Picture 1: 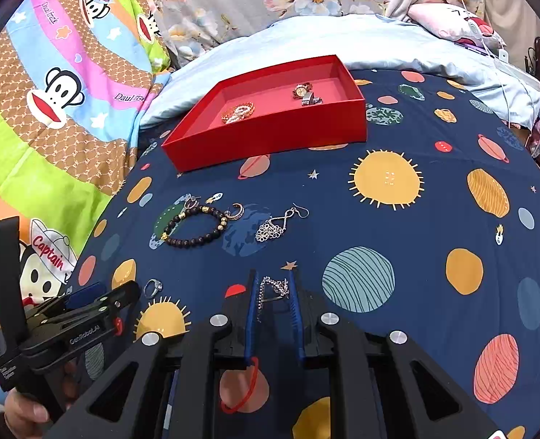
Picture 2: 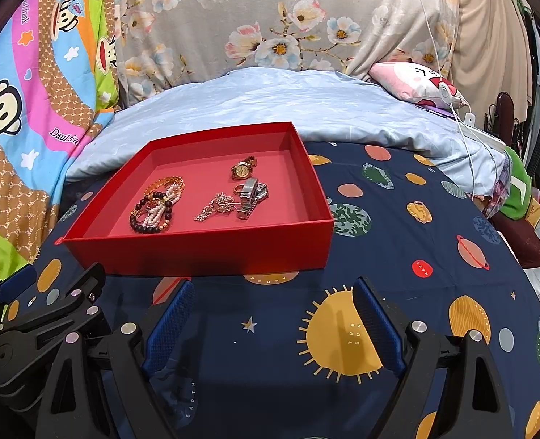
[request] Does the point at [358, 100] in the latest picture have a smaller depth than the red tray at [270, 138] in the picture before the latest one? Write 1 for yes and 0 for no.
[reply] 0
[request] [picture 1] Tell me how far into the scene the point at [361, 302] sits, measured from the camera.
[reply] About 13 cm
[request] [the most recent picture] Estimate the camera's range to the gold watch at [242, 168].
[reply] About 28 cm
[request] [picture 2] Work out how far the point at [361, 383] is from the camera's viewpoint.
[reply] About 10 cm
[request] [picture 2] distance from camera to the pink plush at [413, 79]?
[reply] About 63 cm
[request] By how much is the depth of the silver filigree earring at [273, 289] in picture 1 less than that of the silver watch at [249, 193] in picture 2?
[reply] 7 cm
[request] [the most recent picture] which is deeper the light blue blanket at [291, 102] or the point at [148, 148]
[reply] The light blue blanket at [291, 102]
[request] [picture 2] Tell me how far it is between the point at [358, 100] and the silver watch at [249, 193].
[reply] About 58 cm
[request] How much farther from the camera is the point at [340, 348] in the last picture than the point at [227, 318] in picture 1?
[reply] 5 cm
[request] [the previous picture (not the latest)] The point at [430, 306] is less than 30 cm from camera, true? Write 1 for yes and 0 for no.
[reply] 1
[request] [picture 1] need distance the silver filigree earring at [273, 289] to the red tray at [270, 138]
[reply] About 15 cm
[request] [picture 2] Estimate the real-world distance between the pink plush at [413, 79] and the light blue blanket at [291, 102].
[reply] About 59 cm
